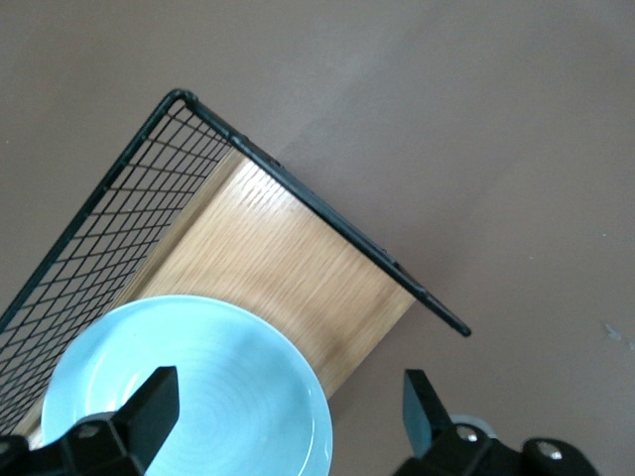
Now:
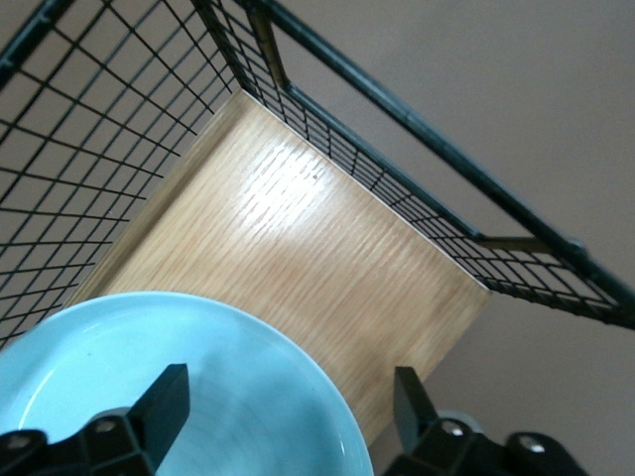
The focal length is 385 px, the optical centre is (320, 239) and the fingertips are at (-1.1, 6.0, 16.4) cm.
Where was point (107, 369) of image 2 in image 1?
[147, 345]
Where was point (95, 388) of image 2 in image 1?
[139, 358]
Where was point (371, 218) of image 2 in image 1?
[331, 241]
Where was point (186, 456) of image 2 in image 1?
[204, 403]
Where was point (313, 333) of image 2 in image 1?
[291, 320]
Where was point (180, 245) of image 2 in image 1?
[195, 258]
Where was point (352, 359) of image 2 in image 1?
[319, 338]
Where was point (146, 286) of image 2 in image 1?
[172, 287]
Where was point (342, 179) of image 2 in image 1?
[310, 214]
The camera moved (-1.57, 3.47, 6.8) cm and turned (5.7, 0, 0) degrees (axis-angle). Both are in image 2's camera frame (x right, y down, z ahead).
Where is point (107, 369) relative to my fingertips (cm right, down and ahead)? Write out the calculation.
In image 1: (147, 345)
Lens distortion: small
Corrected for the turn = (147, 345) rotated by (-5.7, 0, 0) degrees = (141, 388)
Parallax in x = 141 - 107 = 34 px
Pixels from centre = 141 - 320 = -179 px
Depth = (focal length * move right - pixels from centre * move ahead) / parallax = (385 * (-1.57) - (-179) * 6.8) / 34 = (-604.45 - (-1217.2)) / 34 = 612.75 / 34 = 18.0 cm
Right of the camera = (x - centre x) * depth / focal length = (107 - 320) * 18.0 / 385 = -10.0 cm
Down from the camera = (y - centre y) * depth / focal length = (369 - 239) * 18.0 / 385 = 6.1 cm
Offset = (right, down, depth) - fingertips = (-10.0, 6.1, 18.0) - (-1.1, 6.0, 16.4) = (-8.9, 0.1, 1.6) cm
Between the fingers? no
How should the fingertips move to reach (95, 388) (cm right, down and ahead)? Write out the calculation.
In image 1: (139, 358)
Lens distortion: small
Corrected for the turn = (139, 358) rotated by (-5.7, 0, 0) degrees = (132, 401)
Parallax in x = 132 - 95 = 37 px
Pixels from centre = 132 - 320 = -188 px
Depth = (focal length * move right - pixels from centre * move ahead) / parallax = (385 * (-1.57) - (-188) * 6.8) / 37 = (-604.45 - (-1278.4)) / 37 = 673.95 / 37 = 18.2 cm
Right of the camera ≈ -10.7 cm
Down from the camera ≈ 7.2 cm
Offset = (right, down, depth) - fingertips = (-10.7, 7.2, 18.2) - (-1.1, 6.0, 16.4) = (-9.6, 1.2, 1.8) cm
Between the fingers? no
